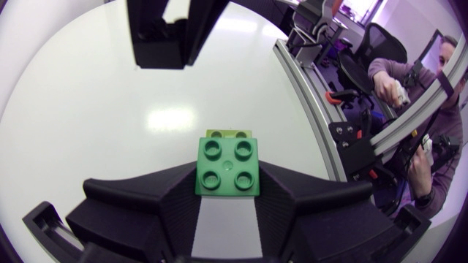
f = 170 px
To fit around the green brick located at (228, 154), the fingers should spread 3.3 cm.
In this image, the depth of the green brick located at (228, 154) is roughly 8.8 cm.
